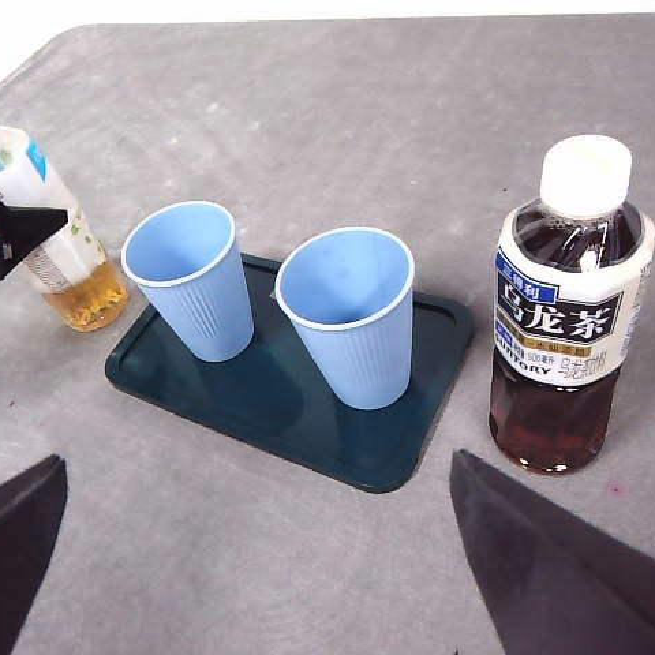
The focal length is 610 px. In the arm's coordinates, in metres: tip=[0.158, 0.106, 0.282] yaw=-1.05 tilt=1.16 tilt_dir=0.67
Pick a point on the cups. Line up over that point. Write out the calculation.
Cups: pixel (190, 280)
Going straight down, the gripper lands: below the picture
Gap right in the picture ≈ -0.094 m
Gap up in the picture ≈ 0.240 m
Picture right, in the arm's axes = (cos(yaw), sin(yaw)) = (cos(-1.05), sin(-1.05)) = (0.498, -0.867)
Picture up, in the arm's axes = (-sin(yaw), cos(yaw)) = (0.867, 0.498)
Move = gap right × picture right + gap up × picture up = -0.094 × (0.498, -0.867) + 0.240 × (0.867, 0.498) = (0.161, 0.201) m
Goal = tip + move = (0.158, 0.106) + (0.161, 0.201) = (0.319, 0.307) m
Distance to move = √(0.161² + 0.201²) = 0.258 m
Lined up to begin with (within 0.02 m)? 0.258 ≥ 0.02, so no
